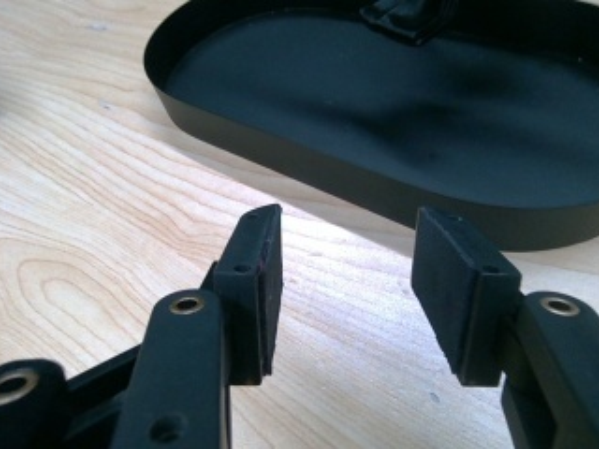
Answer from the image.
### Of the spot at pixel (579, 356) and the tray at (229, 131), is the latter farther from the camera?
Yes

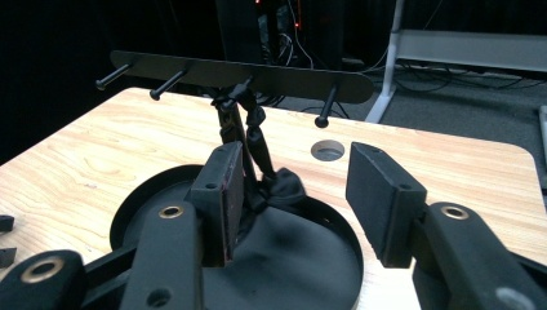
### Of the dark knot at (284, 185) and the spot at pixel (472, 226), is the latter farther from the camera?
No

